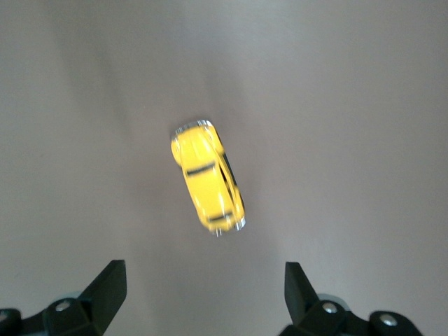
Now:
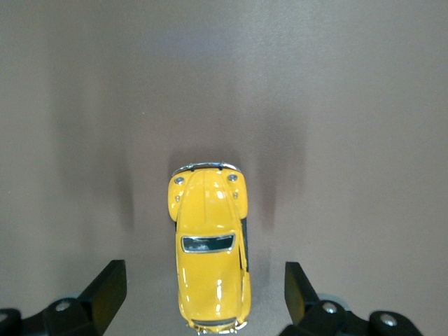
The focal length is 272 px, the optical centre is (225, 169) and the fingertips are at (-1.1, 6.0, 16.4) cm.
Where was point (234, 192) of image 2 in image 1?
[209, 137]
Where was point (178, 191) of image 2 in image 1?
[177, 146]
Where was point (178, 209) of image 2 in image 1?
[179, 157]
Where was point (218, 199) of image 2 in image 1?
[200, 143]
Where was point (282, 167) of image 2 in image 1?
[234, 111]
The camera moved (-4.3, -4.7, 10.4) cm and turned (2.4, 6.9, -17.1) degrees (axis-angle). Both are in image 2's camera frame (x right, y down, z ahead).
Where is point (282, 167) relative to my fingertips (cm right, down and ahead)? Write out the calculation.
In image 1: (234, 111)
Lens distortion: small
With the camera's turn undone = (234, 111) rotated by (-2.4, -6.9, 17.1) degrees = (217, 123)
Shift in x = 217 − 282 = -65 px
Pixels from centre = 217 − 225 = -8 px
Depth = (focal length × move right − pixels from centre × move ahead) / shift = (272 × (-4.3) − (-8) × 10.4) / (-65) = (-1169.6 − (-83.2)) / (-65) = -1086.4 / (-65) = 16.7 cm
Right of the camera = (x − centre x) × depth / focal length = (282 − 225) × 16.7 / 272 = 3.5 cm
Down from the camera = (y − centre y) × depth / focal length = (167 − 169) × 16.7 / 272 = -0.1 cm
From the fingertips = (right, down, depth) − fingertips = (3.5, -0.1, 16.7) − (-1.1, 6.0, 16.4) = (4.6, -6.1, 0.3) cm
If I closed now, would that point be between the fingertips? no
